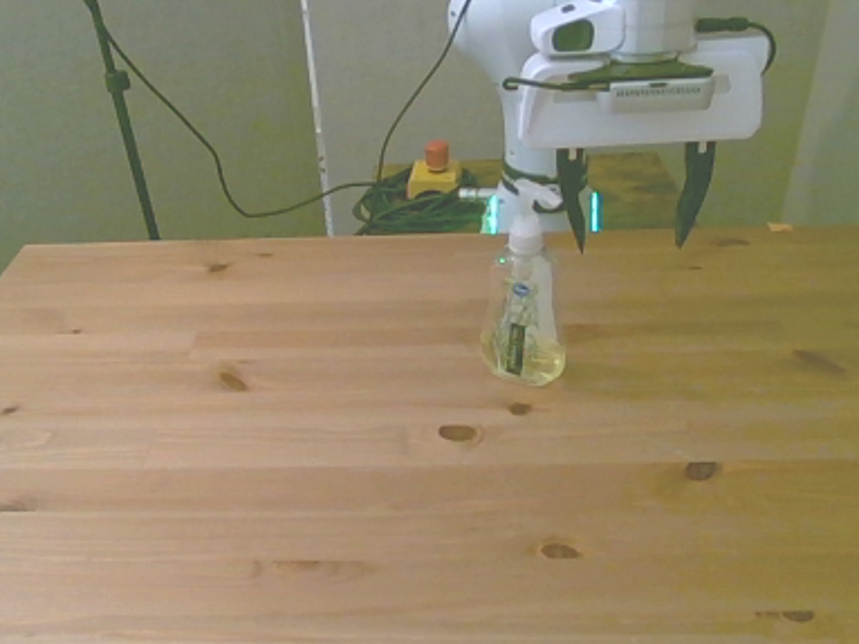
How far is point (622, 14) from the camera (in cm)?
65.9
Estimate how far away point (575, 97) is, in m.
0.711
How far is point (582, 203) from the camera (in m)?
0.757
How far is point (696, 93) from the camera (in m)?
0.705
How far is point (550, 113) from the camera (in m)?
0.715
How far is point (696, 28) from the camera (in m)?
0.676
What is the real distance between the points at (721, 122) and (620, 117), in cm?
8.1
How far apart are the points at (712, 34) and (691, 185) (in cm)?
12.2
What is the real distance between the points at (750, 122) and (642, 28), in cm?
12.9
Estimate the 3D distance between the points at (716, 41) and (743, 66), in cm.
2.9
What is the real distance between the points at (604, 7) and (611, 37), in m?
0.022
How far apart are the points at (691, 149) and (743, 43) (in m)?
0.090
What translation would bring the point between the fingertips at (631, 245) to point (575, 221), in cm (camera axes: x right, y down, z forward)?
-5.3, -2.0, -2.1
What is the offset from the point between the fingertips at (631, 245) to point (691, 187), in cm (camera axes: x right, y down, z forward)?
4.2, -4.7, -3.7
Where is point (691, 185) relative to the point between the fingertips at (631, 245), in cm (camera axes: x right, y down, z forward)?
4.2, -4.9, -3.8
